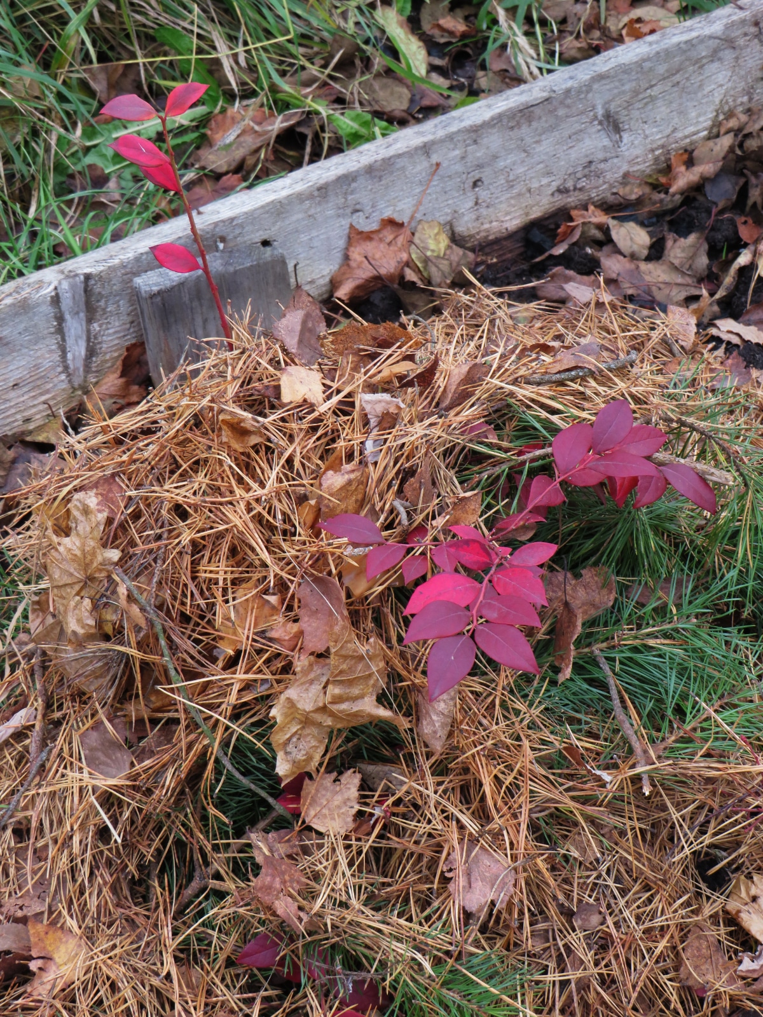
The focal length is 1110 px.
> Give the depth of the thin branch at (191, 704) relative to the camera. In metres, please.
around 0.679 m
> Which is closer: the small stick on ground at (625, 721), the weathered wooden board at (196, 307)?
the small stick on ground
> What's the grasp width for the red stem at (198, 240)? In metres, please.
around 0.003 m
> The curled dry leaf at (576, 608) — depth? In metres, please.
around 0.720 m
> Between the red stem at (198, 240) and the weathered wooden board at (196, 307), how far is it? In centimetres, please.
around 11.0 cm
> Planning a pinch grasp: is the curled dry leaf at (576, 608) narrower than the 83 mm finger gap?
yes
